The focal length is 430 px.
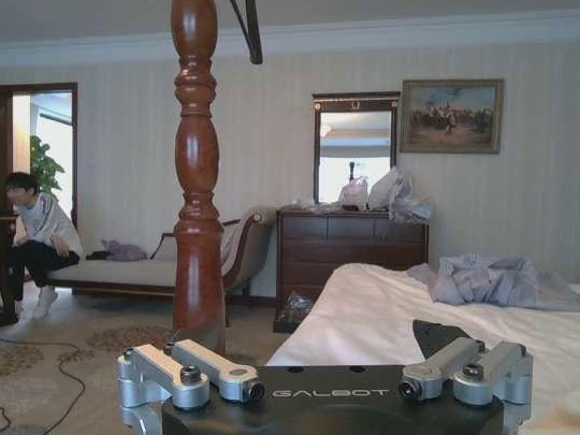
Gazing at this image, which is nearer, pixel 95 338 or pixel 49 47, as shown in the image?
pixel 95 338

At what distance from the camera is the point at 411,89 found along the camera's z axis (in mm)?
3616

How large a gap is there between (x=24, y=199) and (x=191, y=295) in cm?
325.1

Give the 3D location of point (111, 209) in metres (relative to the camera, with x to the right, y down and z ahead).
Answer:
(-1.744, -0.072, 4.143)

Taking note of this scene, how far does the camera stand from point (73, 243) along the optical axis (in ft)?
11.361

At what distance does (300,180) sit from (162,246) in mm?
1425

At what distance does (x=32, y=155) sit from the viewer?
15.179ft

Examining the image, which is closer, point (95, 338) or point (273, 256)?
point (95, 338)

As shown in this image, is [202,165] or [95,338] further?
[95,338]

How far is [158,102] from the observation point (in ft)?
13.308

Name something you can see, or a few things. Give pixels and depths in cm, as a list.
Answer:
- reddish-brown turned wooden post (197, 161): 76.2 cm

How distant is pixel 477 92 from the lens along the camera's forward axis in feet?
11.539

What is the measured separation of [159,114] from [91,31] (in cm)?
96.2

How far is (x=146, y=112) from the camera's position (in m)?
4.078

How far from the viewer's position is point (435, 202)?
3.585m

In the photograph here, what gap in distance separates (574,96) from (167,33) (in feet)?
11.648

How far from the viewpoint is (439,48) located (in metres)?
3.579

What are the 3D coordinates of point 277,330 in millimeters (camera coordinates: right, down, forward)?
(-88, 815, 3028)
